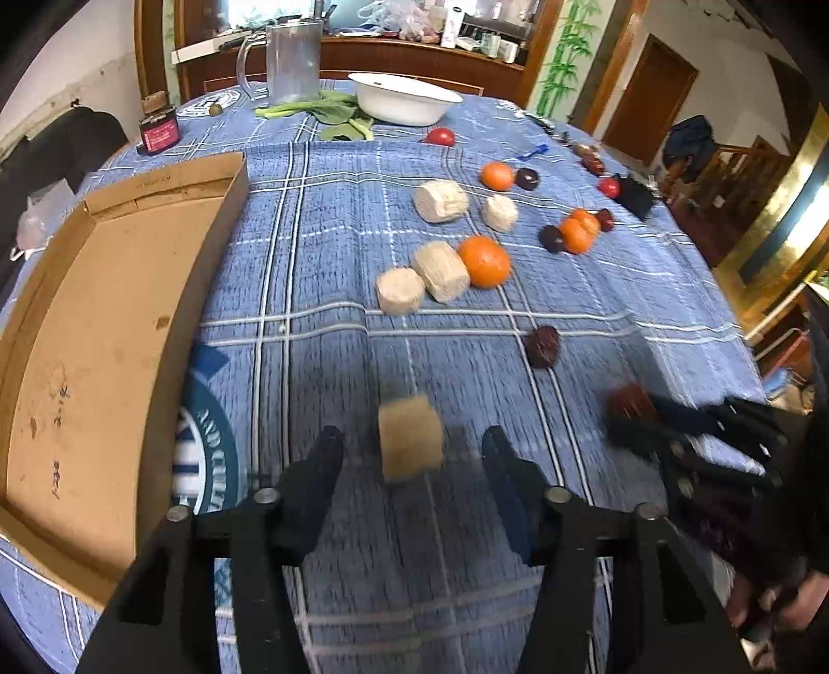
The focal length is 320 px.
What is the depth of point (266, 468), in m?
0.126
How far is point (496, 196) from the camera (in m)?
0.237
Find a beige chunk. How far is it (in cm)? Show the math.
Location: (410, 438)
Edge pixels: (379, 440), (444, 434)
Apparent size = √((444 - 379)² + (440 - 434)²) = 65 px
True size ≈ 2.6 cm
Depth = focal length × true size / apparent size = 320 × 2.6 / 65 = 12.8 cm
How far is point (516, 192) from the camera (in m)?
0.289
